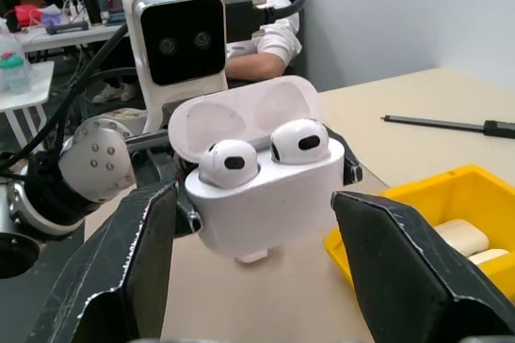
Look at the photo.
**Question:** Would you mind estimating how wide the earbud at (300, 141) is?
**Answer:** 0.8 in.

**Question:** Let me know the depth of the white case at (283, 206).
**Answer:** 5.1 in.

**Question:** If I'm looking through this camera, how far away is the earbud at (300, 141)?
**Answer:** 5.0 in.

